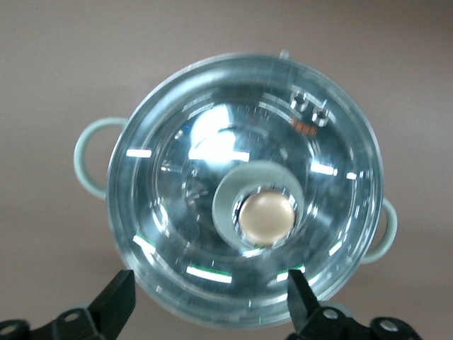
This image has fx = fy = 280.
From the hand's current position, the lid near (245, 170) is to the right.
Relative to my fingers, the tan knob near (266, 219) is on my right.
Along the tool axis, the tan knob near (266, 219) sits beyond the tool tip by 2.5cm.
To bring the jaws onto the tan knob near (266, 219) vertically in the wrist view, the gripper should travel 2.8cm up.
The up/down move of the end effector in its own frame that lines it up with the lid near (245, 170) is 6.0cm up.
